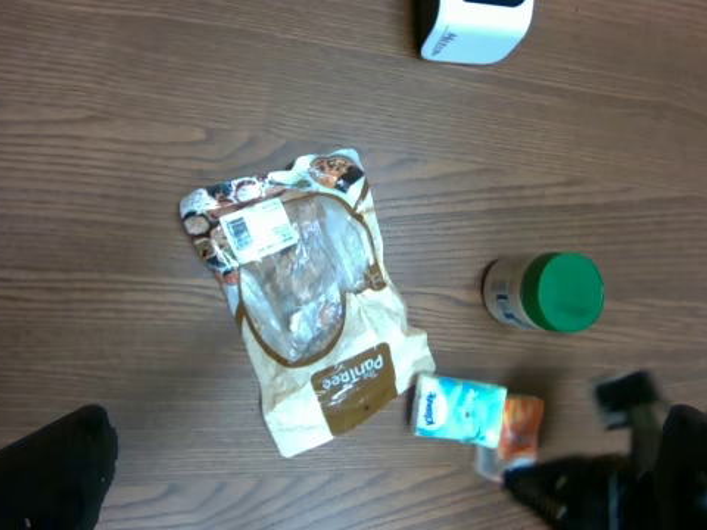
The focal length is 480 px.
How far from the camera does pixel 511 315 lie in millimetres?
413

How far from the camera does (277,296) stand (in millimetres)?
378

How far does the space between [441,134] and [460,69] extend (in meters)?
0.068

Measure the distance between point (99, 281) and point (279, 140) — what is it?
7.11 inches

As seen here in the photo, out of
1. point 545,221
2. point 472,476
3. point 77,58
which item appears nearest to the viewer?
point 77,58

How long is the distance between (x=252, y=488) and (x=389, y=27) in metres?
0.419

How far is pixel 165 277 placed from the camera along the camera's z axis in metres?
0.376

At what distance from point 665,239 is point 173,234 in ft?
1.650

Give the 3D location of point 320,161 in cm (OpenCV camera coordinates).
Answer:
(-2.7, -8.5, 39.6)

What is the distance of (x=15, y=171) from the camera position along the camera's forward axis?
35.1 cm

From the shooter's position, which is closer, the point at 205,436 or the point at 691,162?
the point at 205,436

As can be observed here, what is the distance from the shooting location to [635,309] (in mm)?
502

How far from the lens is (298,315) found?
1.249ft

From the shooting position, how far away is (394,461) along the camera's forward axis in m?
0.423

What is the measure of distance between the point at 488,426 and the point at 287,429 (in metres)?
0.172

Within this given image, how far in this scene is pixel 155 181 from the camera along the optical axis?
1.237ft

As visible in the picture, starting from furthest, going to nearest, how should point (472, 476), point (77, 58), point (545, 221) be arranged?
point (545, 221) → point (472, 476) → point (77, 58)

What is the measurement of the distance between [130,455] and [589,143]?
0.515 meters

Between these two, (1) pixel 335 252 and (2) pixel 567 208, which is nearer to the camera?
(1) pixel 335 252

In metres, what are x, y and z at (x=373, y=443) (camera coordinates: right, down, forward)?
(0.017, 0.157, 0.418)

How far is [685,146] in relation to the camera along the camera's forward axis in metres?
0.530

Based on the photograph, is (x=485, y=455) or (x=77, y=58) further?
(x=485, y=455)

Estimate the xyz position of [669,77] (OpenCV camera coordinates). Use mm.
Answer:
(354, -211, 528)
